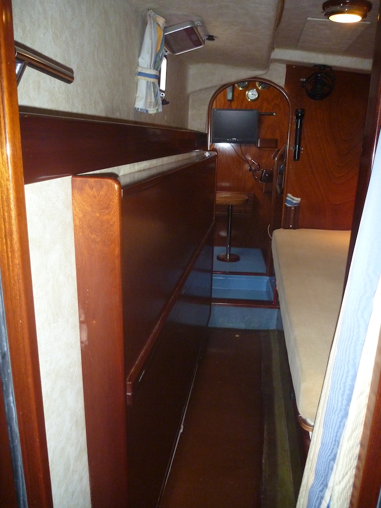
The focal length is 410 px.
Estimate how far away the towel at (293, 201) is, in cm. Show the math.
Edges: (285, 198), (299, 204)
Actual span ≈ 9.8 cm
Span in the image = √((299 - 285)² + (204 - 198)²) = 15 px
Depth = focal length × actual span / span in the image = 410 × 9.8 / 15 = 267.9 cm
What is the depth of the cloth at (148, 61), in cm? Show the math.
Edges: (152, 10), (147, 113)
Actual span ≈ 39.1 cm
Span in the image = √((152 - 147)² + (113 - 10)²) = 103 px
Depth = focal length × actual span / span in the image = 410 × 39.1 / 103 = 155.6 cm
